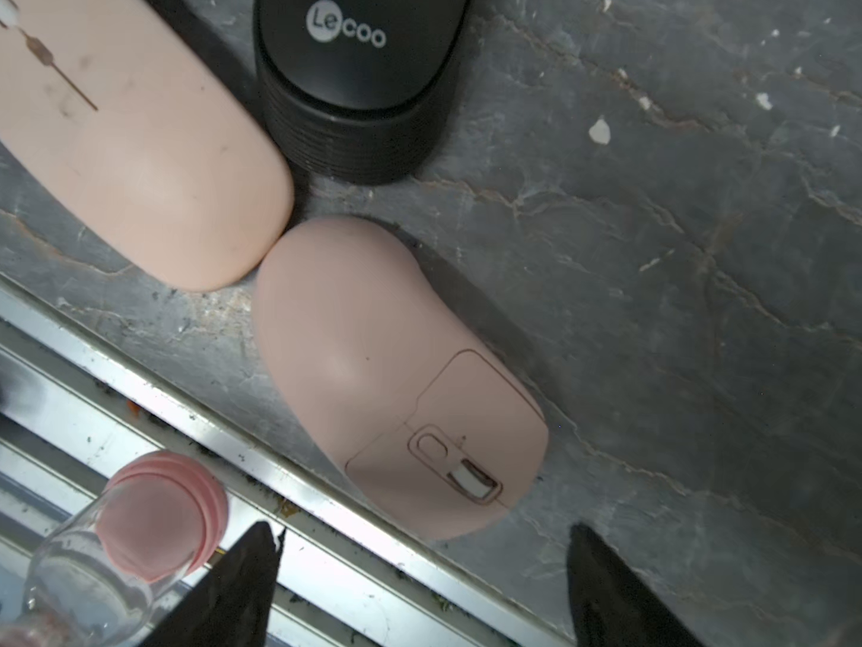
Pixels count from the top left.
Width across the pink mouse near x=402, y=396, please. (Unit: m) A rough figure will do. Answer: 0.05 meters
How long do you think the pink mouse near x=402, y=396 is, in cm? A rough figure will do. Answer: 11 centimeters
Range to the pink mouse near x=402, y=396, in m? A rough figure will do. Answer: 0.11 meters
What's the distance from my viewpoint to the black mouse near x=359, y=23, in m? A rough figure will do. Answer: 0.10 meters
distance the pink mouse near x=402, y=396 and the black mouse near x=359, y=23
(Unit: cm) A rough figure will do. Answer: 9 centimeters
